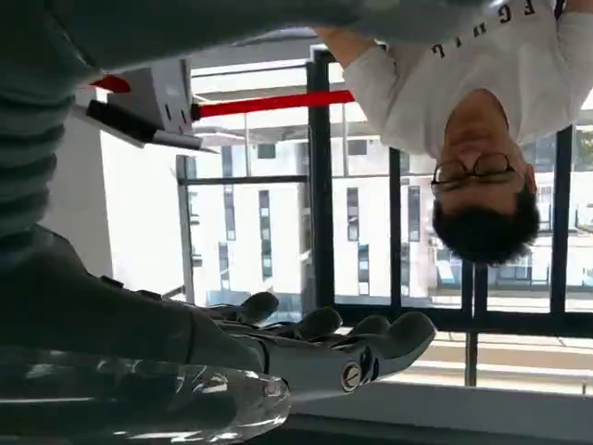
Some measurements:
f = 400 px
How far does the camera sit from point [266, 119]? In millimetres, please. 3800
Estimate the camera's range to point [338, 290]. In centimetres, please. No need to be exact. 364
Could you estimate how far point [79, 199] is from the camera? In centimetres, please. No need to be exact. 295
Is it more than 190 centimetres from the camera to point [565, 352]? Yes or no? yes
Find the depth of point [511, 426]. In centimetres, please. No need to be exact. 286
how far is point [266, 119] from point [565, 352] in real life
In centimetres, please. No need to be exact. 326
